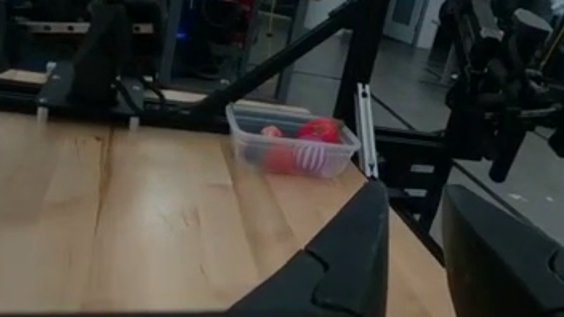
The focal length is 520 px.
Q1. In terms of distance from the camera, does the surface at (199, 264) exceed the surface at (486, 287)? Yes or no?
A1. Yes

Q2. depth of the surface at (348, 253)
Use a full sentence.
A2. The surface at (348, 253) has a depth from the camera of 7.3 cm.

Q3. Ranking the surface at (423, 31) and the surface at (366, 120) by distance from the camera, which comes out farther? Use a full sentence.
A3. For the surface at (423, 31) versus the surface at (366, 120), the deeper object is the surface at (423, 31).

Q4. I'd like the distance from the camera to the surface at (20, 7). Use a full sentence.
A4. From the viewpoint of this photo, the surface at (20, 7) is 53.2 cm away.

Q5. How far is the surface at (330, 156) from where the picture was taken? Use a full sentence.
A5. Looking through the camera, the surface at (330, 156) is about 68.6 cm away.

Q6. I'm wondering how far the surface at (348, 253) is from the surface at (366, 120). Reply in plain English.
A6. Straight-line distance, the surface at (366, 120) to the surface at (348, 253): 71.8 cm.

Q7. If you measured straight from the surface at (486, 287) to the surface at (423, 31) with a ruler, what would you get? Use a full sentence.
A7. Measured point to point, the surface at (486, 287) and the surface at (423, 31) are 526.0 cm apart.

